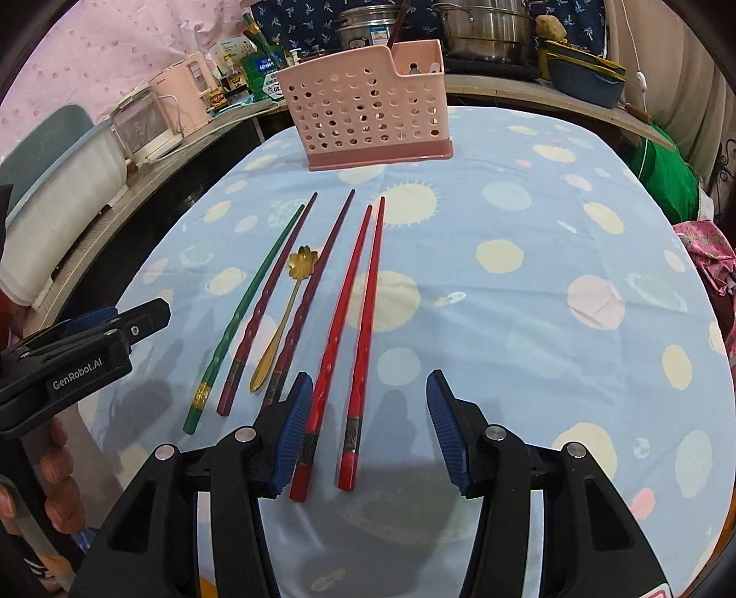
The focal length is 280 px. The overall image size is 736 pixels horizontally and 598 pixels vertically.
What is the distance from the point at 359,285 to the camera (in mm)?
200

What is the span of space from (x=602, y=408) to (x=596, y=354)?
0.111 ft

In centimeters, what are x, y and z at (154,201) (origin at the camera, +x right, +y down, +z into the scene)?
(-56.3, -28.0, 54.6)

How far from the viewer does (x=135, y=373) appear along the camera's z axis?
197 millimetres

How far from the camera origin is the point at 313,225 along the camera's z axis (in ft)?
0.842

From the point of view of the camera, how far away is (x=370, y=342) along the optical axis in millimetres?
171

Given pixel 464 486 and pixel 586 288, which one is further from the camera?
pixel 586 288

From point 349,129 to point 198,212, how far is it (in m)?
0.251

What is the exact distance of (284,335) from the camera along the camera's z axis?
7.43 inches

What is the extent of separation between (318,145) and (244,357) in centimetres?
26.9

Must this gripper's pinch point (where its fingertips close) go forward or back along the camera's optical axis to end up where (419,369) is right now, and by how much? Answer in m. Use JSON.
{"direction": "forward", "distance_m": 0.026}

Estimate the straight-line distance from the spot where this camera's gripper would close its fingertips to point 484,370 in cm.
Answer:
6.3

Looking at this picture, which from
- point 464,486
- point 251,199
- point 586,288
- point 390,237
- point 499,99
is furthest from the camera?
point 499,99

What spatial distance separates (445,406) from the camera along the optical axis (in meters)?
0.094

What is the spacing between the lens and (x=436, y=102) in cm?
23.9

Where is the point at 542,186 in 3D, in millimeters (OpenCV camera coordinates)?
(174, -123, 230)

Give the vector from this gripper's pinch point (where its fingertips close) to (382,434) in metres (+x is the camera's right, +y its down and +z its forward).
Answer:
(0.005, 0.028, 0.008)

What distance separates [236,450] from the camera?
6.7cm

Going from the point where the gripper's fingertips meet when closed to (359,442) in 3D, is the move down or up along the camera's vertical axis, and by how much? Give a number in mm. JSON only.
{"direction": "down", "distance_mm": 33}

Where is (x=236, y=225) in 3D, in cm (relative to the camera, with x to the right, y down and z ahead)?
(-15.6, -9.7, 29.7)

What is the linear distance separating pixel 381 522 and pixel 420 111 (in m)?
0.350

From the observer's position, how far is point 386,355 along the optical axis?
6.47 inches

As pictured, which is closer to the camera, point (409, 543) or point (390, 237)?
point (409, 543)

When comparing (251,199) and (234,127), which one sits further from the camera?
(234,127)

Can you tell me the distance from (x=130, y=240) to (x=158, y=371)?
0.680 m

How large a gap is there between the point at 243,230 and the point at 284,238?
70mm

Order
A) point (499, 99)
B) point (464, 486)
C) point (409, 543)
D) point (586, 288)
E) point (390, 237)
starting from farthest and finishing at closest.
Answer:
point (499, 99) → point (390, 237) → point (586, 288) → point (409, 543) → point (464, 486)
